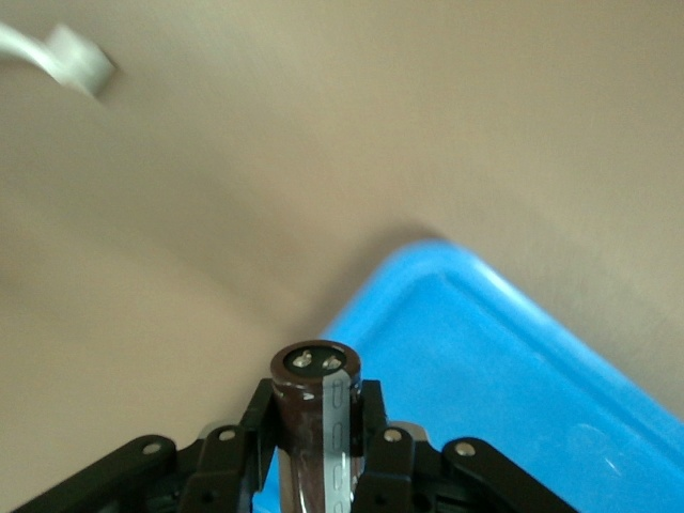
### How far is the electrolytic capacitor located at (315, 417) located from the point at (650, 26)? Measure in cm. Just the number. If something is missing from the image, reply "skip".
25.6

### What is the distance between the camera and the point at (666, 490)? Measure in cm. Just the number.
26.5

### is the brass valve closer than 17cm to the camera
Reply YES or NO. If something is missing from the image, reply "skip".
skip

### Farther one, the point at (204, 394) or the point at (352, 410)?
point at (204, 394)

